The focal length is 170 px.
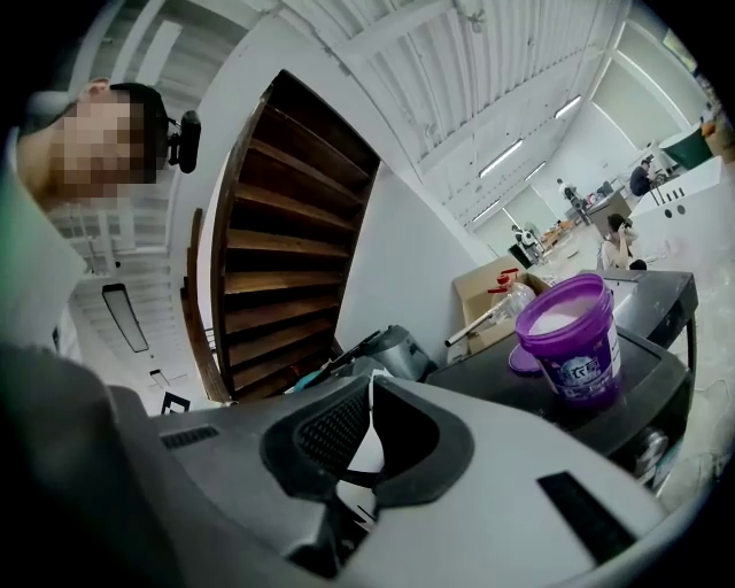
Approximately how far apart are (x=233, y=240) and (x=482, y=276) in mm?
1774

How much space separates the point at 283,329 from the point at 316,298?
446mm

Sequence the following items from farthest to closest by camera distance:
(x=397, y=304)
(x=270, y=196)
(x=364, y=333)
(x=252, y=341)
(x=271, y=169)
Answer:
(x=364, y=333), (x=397, y=304), (x=252, y=341), (x=270, y=196), (x=271, y=169)

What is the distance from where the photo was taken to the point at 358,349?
126.4 cm

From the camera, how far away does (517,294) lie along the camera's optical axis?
0.707 m

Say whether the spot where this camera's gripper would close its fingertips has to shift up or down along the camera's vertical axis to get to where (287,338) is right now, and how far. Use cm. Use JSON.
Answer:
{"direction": "down", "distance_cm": 37.0}

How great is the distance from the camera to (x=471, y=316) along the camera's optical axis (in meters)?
1.111

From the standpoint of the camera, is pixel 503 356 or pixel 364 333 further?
pixel 364 333

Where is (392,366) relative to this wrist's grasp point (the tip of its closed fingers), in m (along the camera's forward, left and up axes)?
(1.051, -0.152, -0.472)

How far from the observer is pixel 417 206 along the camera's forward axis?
5.008 ft

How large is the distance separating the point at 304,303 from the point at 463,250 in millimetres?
1525

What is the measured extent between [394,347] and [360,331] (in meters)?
0.760

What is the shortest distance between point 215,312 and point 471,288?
1.843 metres

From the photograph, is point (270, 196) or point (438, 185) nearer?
point (270, 196)

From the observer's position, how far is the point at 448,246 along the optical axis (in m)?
1.457

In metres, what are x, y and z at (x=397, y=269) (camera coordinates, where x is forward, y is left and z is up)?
(1.648, -0.254, 0.221)

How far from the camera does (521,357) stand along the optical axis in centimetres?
36.0

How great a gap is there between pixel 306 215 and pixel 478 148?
311.8 centimetres

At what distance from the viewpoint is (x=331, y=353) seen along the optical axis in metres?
2.132

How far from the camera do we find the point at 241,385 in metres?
1.122

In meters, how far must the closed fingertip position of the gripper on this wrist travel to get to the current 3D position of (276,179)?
1.271

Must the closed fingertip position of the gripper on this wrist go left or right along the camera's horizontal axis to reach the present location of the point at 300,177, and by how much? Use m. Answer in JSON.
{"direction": "left", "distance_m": 0.478}

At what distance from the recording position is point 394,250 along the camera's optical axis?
5.390 feet

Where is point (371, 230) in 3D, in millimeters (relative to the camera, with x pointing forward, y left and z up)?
(1704, 0, 630)

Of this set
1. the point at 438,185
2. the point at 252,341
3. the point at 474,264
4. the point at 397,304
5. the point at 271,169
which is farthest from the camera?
the point at 438,185

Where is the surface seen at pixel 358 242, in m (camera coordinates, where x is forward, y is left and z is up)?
(1.771, 0.132, 0.517)

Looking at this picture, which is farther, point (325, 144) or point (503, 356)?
point (325, 144)
